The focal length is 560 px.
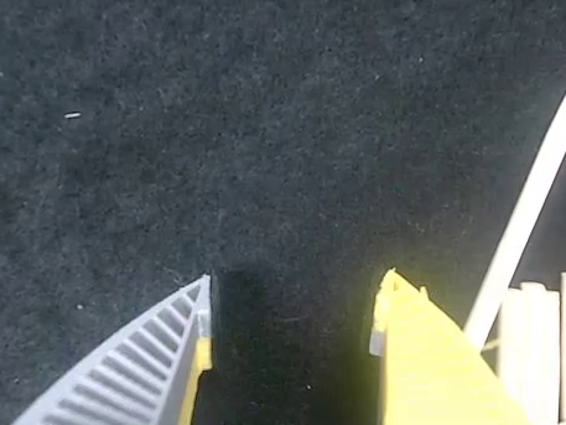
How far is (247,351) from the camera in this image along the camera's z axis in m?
0.135

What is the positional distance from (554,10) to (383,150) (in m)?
0.054

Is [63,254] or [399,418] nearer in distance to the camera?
[399,418]

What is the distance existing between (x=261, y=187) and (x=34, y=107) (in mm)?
54

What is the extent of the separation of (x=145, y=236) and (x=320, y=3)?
6.8 cm

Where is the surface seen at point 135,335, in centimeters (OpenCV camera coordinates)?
(-2.5, 2.1, 9.6)

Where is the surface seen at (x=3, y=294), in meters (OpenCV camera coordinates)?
(-0.064, 0.019, 0.128)

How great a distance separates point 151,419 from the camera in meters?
0.080

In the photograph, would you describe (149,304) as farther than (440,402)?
Yes

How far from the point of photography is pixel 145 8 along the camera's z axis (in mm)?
128

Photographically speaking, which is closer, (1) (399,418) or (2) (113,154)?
(1) (399,418)

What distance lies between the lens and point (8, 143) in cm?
12.6

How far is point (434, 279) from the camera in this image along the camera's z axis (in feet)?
0.456

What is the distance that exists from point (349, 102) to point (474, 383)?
0.070 metres

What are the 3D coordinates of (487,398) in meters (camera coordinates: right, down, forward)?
(0.033, 0.030, 0.091)

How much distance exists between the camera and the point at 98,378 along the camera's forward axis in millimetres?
86

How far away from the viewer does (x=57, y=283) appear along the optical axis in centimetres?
12.9

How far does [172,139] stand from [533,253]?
0.093 metres

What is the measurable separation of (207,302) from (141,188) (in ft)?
0.120

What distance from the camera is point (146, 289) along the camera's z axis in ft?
0.430

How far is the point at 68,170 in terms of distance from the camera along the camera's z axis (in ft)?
0.420
